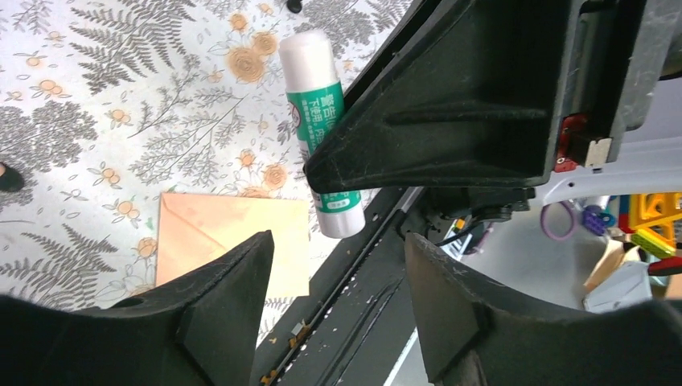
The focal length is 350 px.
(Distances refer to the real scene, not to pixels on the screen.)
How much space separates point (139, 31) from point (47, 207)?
20.1 centimetres

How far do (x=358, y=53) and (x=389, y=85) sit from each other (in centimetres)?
43.4

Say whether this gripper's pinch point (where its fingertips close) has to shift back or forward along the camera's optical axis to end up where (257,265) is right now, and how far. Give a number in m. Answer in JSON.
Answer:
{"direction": "back", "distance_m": 0.024}

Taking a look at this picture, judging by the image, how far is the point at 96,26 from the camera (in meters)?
0.348

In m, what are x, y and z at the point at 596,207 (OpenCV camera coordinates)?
(0.528, 0.022, 0.712)

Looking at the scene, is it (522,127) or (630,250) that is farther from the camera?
(630,250)

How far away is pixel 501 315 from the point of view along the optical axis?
0.212 ft

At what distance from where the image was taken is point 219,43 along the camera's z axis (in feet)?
1.336

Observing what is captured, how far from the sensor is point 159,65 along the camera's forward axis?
14.62 inches

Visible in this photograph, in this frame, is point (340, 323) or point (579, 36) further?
point (340, 323)

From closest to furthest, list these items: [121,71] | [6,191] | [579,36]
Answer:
[579,36] < [6,191] < [121,71]

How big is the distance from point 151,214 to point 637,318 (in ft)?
1.248

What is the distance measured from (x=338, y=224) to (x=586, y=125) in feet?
0.295

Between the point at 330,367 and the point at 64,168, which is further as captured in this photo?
the point at 330,367

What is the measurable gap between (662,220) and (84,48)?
101.1 cm

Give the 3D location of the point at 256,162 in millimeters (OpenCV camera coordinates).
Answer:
(-101, -40, 405)

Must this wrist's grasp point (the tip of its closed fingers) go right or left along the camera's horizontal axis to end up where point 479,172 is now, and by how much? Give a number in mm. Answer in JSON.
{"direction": "right", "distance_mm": 49}

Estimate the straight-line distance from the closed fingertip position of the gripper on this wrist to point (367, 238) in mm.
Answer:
323

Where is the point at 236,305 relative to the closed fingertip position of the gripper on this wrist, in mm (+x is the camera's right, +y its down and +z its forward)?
(-29, 13, -48)

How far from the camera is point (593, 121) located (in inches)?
4.14

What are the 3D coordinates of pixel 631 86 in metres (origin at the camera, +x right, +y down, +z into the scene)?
(0.080, -0.031, 0.095)

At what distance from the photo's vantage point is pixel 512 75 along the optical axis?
108 millimetres

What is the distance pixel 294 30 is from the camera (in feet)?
1.507

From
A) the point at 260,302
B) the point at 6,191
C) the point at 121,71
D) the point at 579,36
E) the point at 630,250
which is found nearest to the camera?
the point at 579,36

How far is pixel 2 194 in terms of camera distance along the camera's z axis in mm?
293

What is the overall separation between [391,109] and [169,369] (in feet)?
0.298

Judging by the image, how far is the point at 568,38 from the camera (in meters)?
0.091
